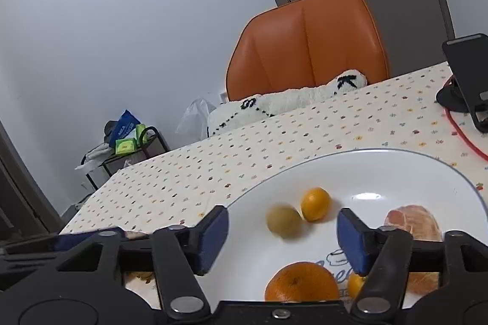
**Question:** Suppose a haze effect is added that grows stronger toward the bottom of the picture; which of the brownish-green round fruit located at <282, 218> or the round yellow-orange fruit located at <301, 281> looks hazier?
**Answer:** the round yellow-orange fruit

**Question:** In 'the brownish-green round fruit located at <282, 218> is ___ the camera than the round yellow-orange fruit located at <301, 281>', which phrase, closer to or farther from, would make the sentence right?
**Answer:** farther from

